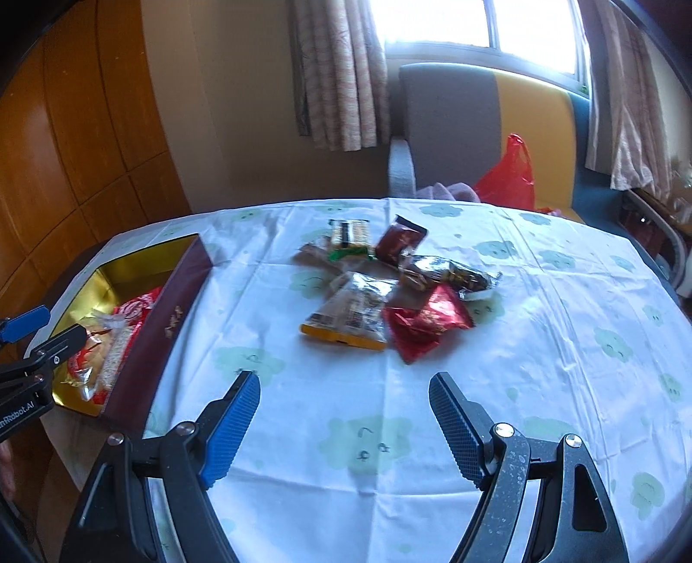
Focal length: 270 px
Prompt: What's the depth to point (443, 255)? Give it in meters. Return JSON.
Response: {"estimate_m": 0.315}

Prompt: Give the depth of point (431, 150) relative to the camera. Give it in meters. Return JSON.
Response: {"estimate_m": 0.863}

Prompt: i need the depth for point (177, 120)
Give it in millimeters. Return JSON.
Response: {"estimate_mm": 1145}

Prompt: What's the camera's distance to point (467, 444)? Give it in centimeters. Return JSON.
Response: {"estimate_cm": 7.1}

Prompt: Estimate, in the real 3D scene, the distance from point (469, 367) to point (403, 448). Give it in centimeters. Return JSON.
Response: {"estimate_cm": 8.9}

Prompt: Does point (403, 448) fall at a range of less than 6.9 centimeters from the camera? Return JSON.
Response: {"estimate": false}

